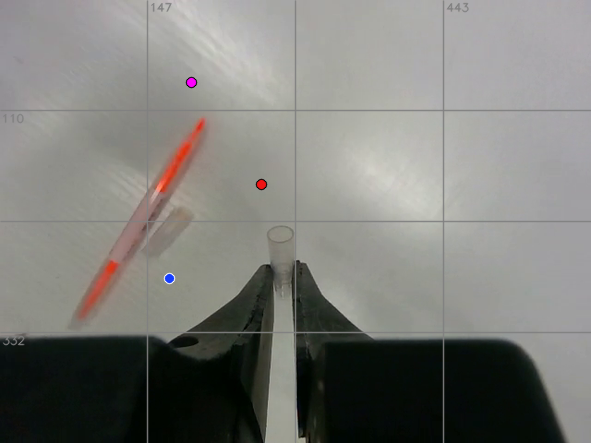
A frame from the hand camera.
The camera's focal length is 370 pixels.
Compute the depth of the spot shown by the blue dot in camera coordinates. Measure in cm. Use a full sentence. The camera sees the spot shown by the blue dot at a depth of 21.1cm.
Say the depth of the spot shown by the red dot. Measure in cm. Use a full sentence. The depth of the spot shown by the red dot is 19.9cm.
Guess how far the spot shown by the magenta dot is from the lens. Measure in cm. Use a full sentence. The spot shown by the magenta dot is at a depth of 18.9cm.
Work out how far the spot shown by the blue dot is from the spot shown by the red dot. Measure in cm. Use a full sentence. The segment joining the spot shown by the blue dot and the spot shown by the red dot has a length of 7.7cm.
